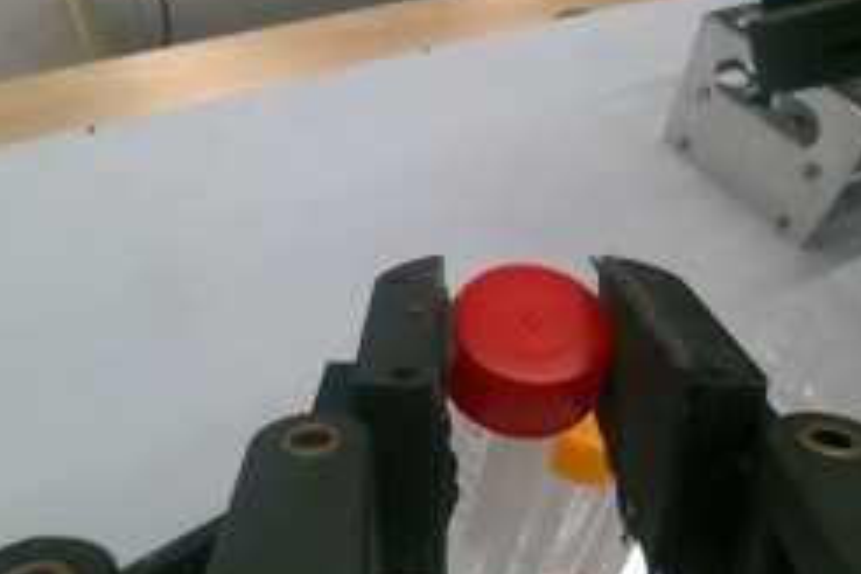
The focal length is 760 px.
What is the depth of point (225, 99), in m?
0.417
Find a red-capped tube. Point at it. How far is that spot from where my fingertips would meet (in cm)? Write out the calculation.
Where the fingertips would meet: pixel (508, 361), depth ≈ 11.4 cm
Red-capped tube: pixel (526, 351), depth ≈ 9.8 cm
Forward = object depth - fingertip depth = 9.8 - 11.4 = -1.6 cm
Right of the fingertips ≈ 0.1 cm
Down from the fingertips ≈ -0.2 cm
Total distance = √(forward² + right² + down²) = √((-1.6)² + 0.1² + (-0.2)²) = 1.6 cm
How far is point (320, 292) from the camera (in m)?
0.322
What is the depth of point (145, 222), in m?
0.343
